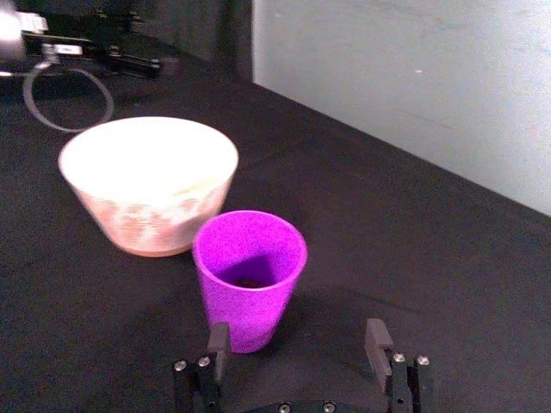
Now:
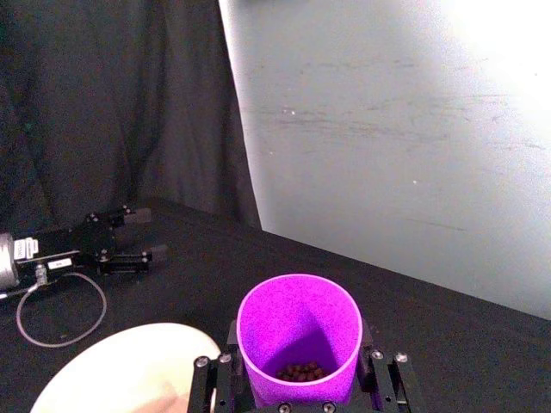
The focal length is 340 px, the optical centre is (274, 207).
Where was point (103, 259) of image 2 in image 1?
[114, 54]
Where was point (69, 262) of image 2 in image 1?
[78, 51]
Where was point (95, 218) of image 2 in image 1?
[105, 15]
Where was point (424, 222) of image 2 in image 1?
[415, 115]
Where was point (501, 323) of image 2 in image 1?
[465, 190]
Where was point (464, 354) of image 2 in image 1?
[429, 205]
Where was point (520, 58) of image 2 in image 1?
out of view
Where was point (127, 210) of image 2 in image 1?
[135, 16]
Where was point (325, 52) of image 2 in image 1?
out of view
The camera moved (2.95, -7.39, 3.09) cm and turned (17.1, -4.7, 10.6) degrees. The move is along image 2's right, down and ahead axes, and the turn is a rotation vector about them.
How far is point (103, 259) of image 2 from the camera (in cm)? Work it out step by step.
Same point in image 1: (114, 54)
Lens distortion: small
Corrected for the turn = (114, 54) rotated by (-17.1, 4.7, -10.6) degrees = (143, 193)
Disparity in y = 193 - 259 = -66 px
Pixels from centre = 193 - 207 = -14 px
Depth = (focal length · move down - pixels from centre · move ahead) / disparity = (340 · (-7.39) - (-14) · 3.09) / (-66) = (-2512.6 - (-43.26)) / (-66) = -2469.34 / (-66) = 37.4 cm
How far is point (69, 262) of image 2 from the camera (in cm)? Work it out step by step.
Same point in image 1: (78, 51)
Lens distortion: small
Corrected for the turn = (78, 51) rotated by (-17.1, 4.7, -10.6) degrees = (112, 196)
Disparity in y = 196 - 262 = -66 px
Pixels from centre = 196 - 207 = -11 px
Depth = (focal length · move down - pixels from centre · move ahead) / disparity = (340 · (-7.39) - (-11) · 3.09) / (-66) = (-2512.6 - (-33.99)) / (-66) = -2478.61 / (-66) = 37.6 cm
